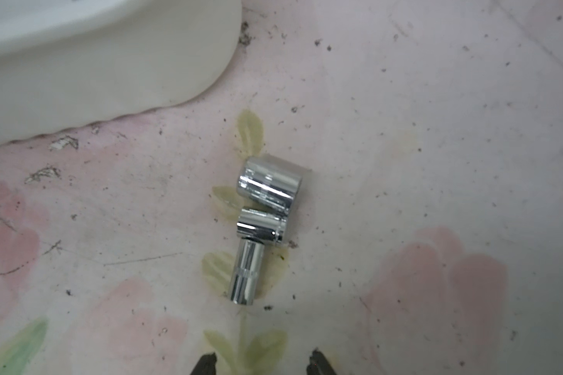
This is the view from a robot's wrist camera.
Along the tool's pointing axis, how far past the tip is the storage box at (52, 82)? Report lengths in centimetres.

3.9 cm.

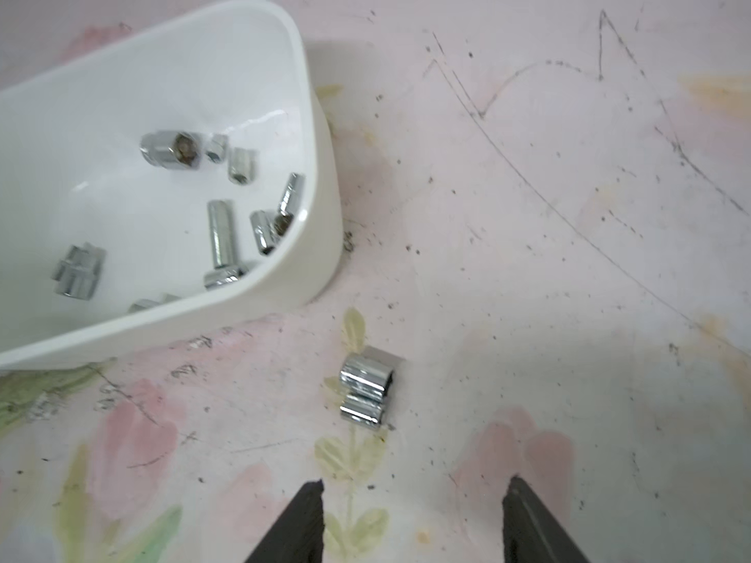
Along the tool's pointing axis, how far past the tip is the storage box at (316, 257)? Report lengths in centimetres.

9.8 cm.

